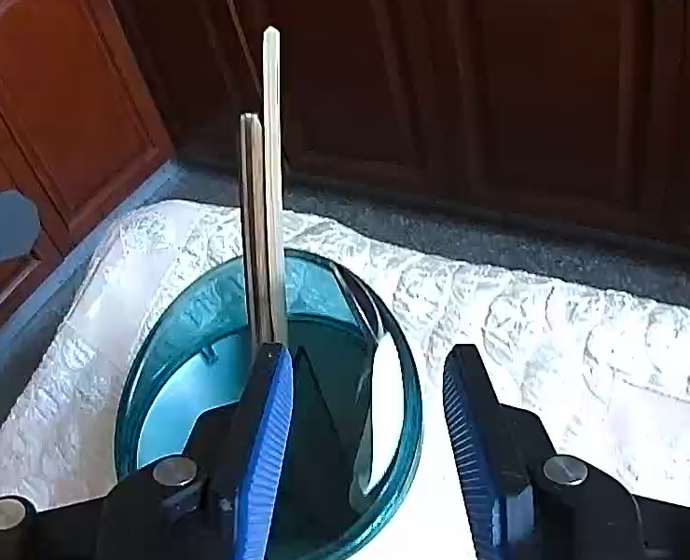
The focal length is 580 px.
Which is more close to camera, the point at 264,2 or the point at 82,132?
point at 264,2
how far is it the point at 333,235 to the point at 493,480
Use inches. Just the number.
11.9
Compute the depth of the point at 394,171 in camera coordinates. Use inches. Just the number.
45.9
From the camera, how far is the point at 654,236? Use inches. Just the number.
37.7
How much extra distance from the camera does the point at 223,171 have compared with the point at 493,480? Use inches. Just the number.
53.7
